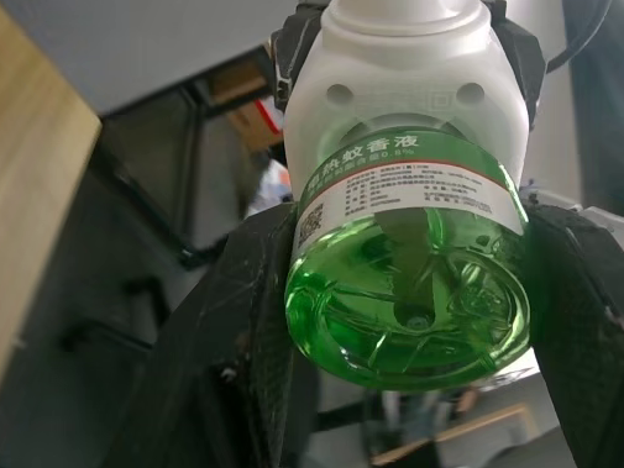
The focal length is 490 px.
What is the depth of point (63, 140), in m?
0.404
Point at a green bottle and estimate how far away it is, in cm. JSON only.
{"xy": [407, 298], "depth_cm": 7.8}
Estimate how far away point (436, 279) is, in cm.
7.6
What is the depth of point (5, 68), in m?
0.370
